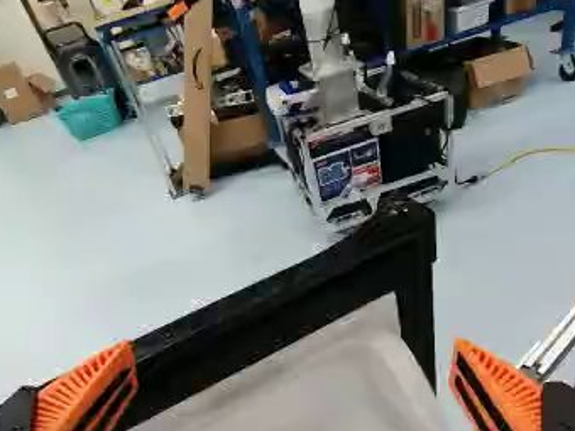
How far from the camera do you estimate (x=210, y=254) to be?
1.765 metres

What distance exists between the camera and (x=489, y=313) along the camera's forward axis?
1139 millimetres

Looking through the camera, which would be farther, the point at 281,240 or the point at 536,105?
the point at 536,105

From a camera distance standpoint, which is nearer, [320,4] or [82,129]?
[320,4]

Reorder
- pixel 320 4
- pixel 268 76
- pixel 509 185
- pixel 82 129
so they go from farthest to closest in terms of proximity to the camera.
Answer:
pixel 82 129 > pixel 268 76 > pixel 509 185 > pixel 320 4

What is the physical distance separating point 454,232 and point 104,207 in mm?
2010

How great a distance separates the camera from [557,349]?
40.0 centimetres

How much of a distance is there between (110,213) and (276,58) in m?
1.281

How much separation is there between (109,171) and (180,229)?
1.350 meters

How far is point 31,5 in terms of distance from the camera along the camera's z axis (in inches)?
241.07

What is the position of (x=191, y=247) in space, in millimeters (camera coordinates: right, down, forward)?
(-440, 151, 1853)

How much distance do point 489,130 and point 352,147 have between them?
103.8 cm

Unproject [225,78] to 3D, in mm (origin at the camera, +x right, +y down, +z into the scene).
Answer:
(-399, -872, 2713)

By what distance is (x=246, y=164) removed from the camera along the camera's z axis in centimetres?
250.6

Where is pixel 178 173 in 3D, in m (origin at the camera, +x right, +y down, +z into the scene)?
(-0.652, -0.245, 2.452)

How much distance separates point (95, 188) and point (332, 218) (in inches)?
76.60

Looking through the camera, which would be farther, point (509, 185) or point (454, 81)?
point (454, 81)

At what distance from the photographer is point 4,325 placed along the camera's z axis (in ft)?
5.390

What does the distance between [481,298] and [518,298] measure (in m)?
0.100

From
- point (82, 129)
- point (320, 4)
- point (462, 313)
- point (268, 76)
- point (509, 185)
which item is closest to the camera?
point (462, 313)

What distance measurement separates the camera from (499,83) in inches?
90.17

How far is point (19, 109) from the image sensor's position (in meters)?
5.599

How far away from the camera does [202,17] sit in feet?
6.472
